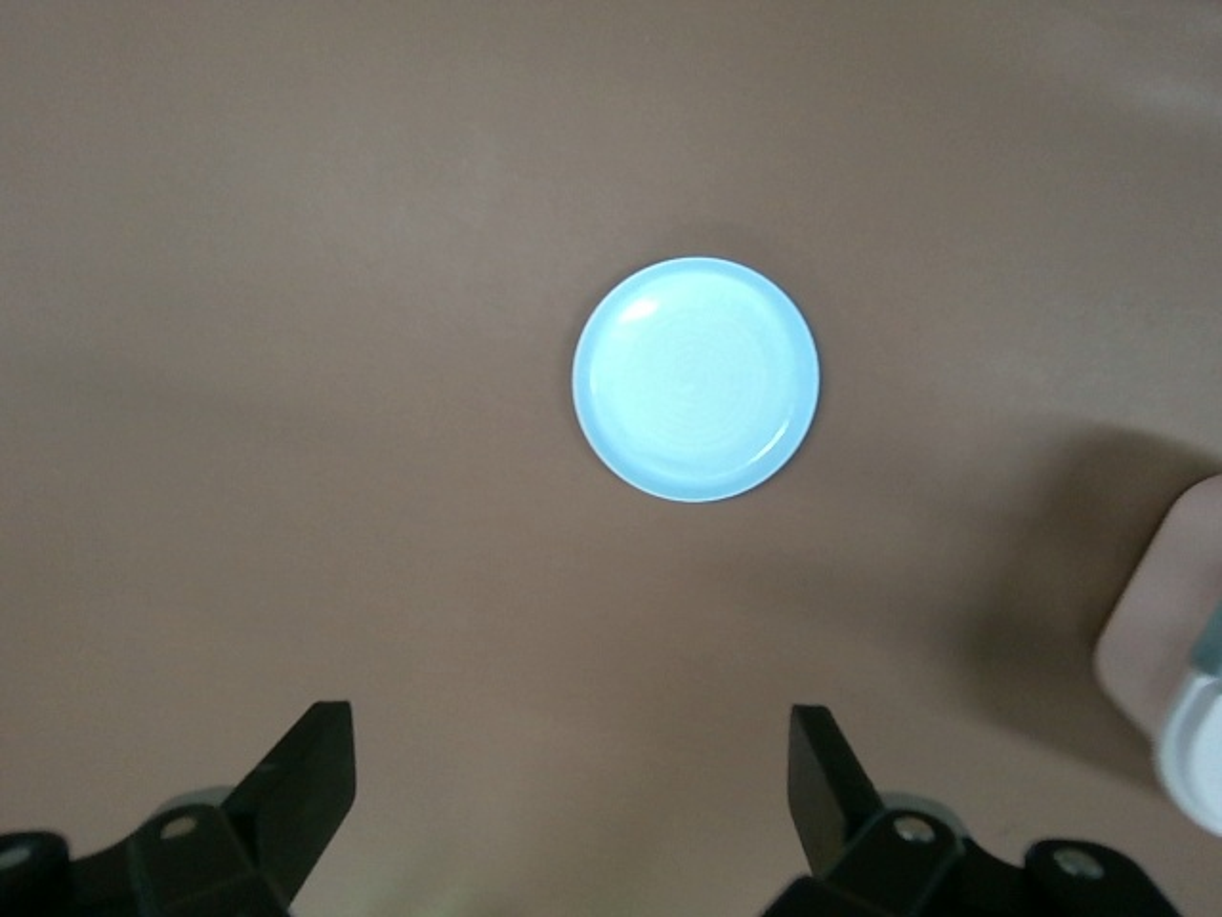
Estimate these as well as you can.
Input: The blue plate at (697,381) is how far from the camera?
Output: 57.6 cm
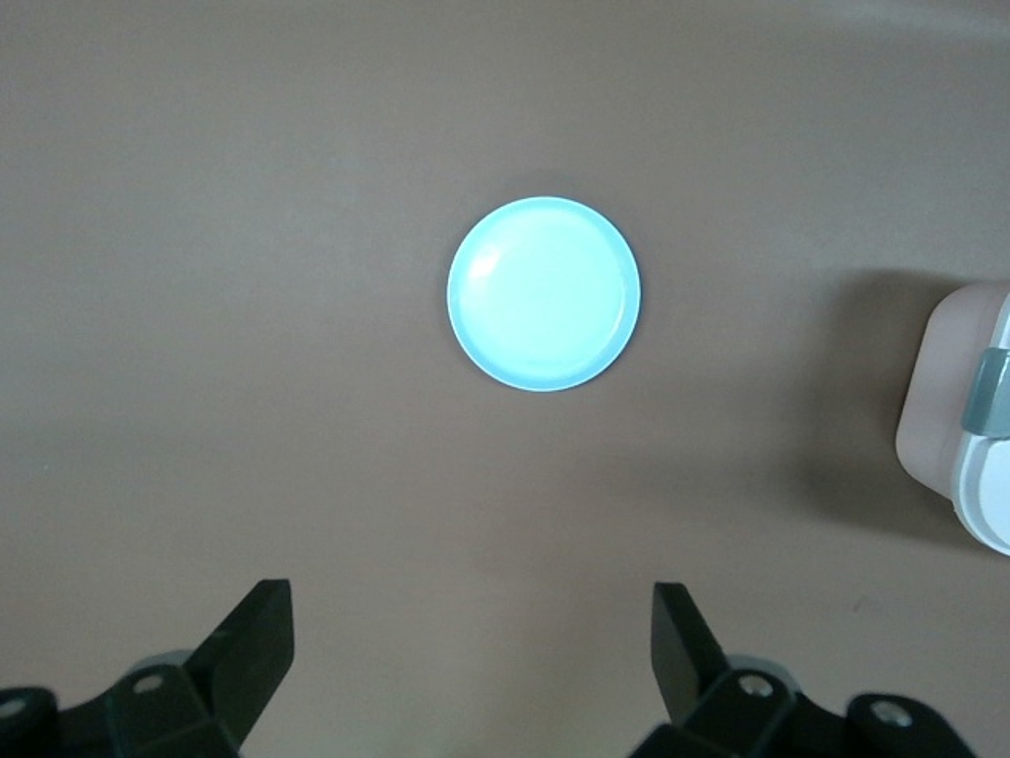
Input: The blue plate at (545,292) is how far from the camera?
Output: 60.1 cm
